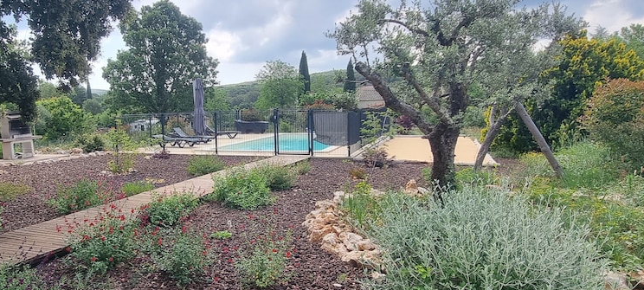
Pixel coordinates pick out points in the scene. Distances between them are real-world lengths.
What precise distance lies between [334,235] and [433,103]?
7.41 ft

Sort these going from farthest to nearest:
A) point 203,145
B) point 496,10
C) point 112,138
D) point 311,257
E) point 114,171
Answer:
point 203,145, point 112,138, point 114,171, point 496,10, point 311,257

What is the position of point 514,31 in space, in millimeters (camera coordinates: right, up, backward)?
(2309, 1374, -6002)

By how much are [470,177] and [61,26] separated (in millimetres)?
5559

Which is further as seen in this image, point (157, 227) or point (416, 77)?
point (416, 77)

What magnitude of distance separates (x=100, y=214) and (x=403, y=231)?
387cm

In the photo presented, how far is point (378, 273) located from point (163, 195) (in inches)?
146

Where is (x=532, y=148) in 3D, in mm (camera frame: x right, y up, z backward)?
(5091, -138, -11882)

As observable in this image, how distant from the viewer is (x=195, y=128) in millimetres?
18013

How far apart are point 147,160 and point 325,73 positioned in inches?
1789

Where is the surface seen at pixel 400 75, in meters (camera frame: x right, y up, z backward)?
(0.93, 0.85, -5.80)

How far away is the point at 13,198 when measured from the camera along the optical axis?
6.33 m

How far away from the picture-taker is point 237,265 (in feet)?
10.8

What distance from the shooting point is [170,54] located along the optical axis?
95.9 feet

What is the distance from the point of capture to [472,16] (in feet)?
19.7

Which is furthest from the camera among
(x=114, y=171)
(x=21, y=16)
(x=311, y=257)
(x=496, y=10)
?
(x=114, y=171)

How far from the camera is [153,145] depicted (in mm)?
15288

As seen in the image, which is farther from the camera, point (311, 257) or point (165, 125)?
point (165, 125)

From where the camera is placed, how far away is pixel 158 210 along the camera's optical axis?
15.9 feet

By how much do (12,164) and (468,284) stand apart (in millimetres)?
12942

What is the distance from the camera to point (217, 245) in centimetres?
416

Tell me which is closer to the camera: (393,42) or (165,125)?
(393,42)

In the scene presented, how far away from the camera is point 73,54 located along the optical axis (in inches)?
206
